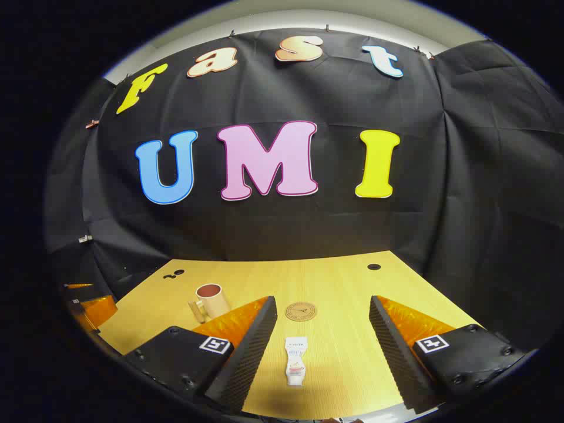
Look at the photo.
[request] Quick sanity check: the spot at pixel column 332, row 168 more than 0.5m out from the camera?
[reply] yep
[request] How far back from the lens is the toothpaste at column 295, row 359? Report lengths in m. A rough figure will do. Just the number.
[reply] 0.23
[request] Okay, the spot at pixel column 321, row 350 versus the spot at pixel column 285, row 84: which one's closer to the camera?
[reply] spot at pixel column 321, row 350
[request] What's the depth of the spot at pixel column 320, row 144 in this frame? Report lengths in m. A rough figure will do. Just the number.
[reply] 0.63
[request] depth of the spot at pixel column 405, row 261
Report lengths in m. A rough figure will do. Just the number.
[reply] 0.73
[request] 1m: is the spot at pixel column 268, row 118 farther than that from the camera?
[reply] nope
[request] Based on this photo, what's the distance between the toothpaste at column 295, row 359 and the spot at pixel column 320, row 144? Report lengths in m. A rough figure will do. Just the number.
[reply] 0.71
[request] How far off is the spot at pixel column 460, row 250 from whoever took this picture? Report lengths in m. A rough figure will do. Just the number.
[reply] 0.50
